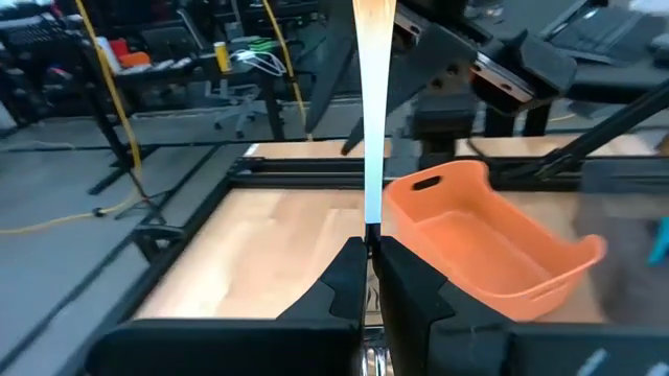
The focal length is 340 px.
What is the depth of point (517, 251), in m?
0.41
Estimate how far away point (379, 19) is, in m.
0.09
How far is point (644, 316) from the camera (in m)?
0.30
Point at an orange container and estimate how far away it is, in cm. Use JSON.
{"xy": [516, 266], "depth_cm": 39.2}
